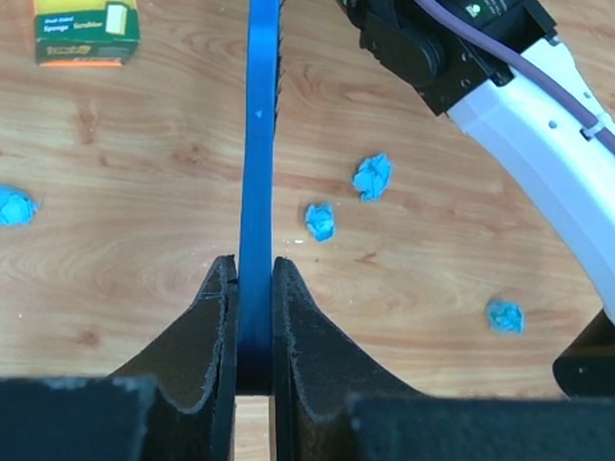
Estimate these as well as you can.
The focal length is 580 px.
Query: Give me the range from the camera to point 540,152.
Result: around 33.7 cm
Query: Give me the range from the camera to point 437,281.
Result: around 60.2 cm
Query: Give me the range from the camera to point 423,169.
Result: around 59.5 cm
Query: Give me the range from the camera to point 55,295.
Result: around 43.7 cm
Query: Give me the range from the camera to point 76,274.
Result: around 44.5 cm
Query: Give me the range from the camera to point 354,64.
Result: around 55.9 cm
